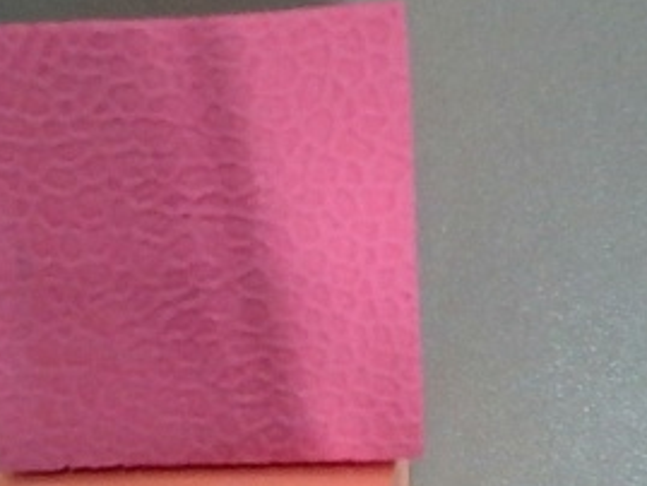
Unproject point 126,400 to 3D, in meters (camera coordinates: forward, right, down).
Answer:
(0.125, -0.027, 0.022)

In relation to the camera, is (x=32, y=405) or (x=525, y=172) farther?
(x=525, y=172)

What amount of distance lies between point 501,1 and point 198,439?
0.101m

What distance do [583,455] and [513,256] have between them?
0.139 ft

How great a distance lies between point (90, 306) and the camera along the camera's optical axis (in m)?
0.125

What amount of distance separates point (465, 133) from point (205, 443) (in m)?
0.084

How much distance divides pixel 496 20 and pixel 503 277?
0.048 metres

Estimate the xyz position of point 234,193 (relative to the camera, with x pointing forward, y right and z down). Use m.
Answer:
(0.124, -0.012, -0.006)

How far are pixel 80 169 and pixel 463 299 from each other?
0.086 m

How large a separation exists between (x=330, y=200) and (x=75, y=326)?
3.9 cm

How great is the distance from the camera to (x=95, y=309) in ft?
0.410

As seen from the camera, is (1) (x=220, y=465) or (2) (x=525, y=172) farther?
(2) (x=525, y=172)

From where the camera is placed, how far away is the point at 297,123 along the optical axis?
0.126m

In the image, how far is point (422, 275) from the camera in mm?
183

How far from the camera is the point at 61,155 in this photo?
12.4 cm

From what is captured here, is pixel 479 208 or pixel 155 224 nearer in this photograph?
pixel 155 224

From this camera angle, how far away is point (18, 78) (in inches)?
4.85

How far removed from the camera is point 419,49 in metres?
0.178

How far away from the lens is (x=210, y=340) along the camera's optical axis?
125 mm

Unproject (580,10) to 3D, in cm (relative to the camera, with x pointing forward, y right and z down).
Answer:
(17.6, 4.7, -4.3)

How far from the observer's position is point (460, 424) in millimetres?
185
